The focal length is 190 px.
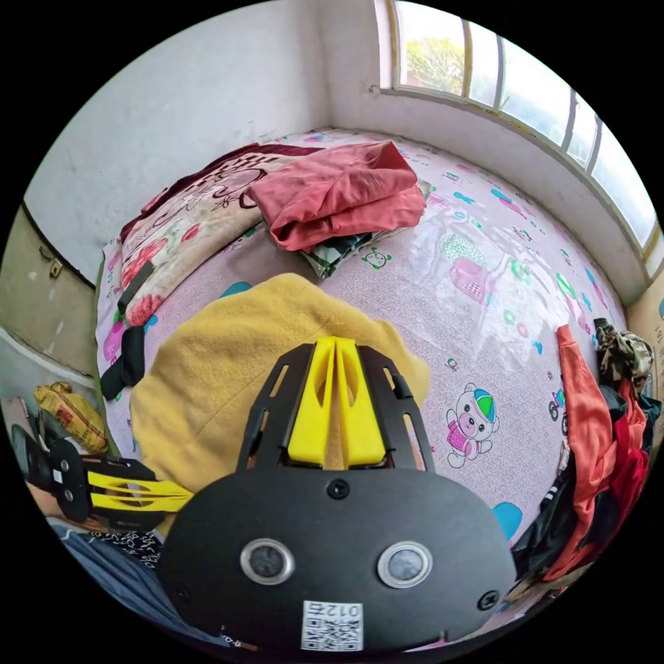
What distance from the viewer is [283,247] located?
0.380 m

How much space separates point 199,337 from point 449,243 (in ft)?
2.375

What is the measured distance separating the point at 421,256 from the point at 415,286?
4.99 inches

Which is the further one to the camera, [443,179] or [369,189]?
[443,179]

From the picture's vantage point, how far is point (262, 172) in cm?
80.2

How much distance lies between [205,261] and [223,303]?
50.5 cm

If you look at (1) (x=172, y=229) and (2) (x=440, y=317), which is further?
(1) (x=172, y=229)

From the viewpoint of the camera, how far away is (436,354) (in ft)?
1.301

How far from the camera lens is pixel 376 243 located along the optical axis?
1.780 ft

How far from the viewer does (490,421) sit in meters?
0.325

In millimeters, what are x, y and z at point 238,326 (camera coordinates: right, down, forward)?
(-114, -14, 217)

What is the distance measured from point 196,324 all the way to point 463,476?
1.803 ft

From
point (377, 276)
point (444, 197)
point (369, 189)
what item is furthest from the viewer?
point (444, 197)

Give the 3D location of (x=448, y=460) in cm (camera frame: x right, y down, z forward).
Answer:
(23.2, 24.6, 30.2)

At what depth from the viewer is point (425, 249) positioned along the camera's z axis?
52.8 centimetres

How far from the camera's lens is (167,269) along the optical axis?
0.499 meters

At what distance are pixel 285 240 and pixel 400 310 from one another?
0.308 metres

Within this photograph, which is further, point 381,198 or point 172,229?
point 172,229

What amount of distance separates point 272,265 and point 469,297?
0.567m

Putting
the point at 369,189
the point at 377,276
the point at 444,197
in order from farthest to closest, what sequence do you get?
the point at 444,197
the point at 377,276
the point at 369,189

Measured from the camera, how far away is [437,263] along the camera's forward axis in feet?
1.652

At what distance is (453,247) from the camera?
1.751ft

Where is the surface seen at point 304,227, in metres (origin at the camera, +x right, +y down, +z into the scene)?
(-0.065, -0.249, 0.395)
